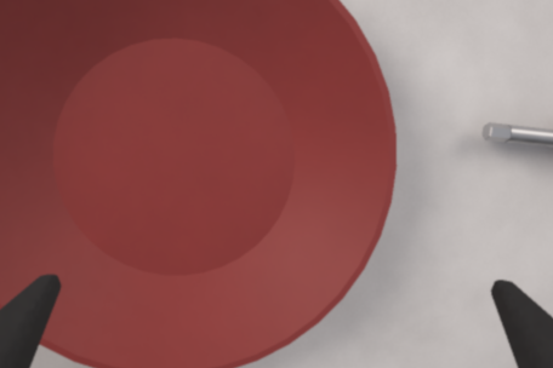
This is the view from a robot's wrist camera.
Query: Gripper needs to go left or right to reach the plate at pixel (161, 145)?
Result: left
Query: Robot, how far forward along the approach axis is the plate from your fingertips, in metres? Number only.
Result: 0.11
